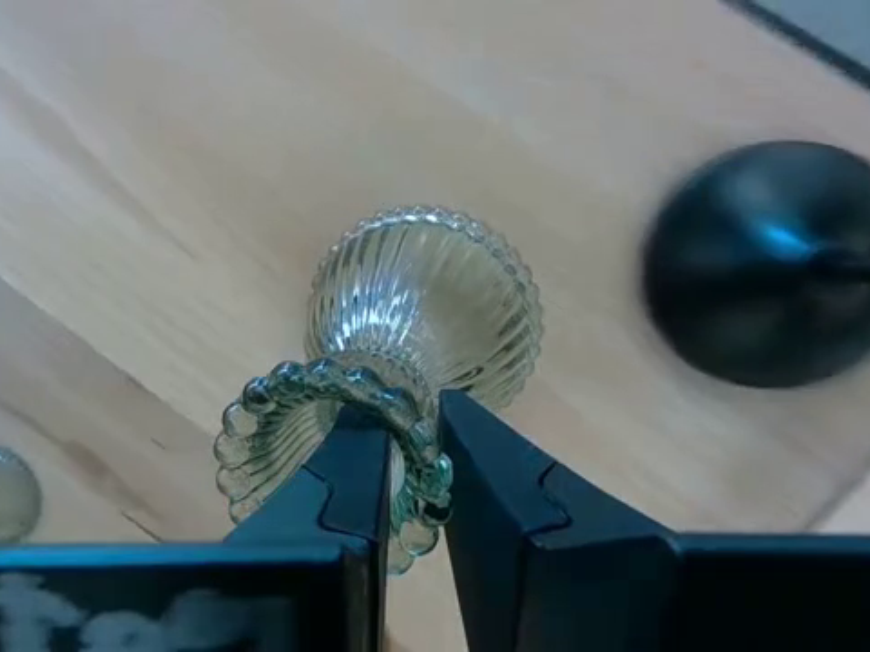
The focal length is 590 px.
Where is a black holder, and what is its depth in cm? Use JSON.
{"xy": [785, 263], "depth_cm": 14.5}
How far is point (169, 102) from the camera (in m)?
0.189
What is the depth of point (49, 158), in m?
0.199
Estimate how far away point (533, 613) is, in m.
0.064
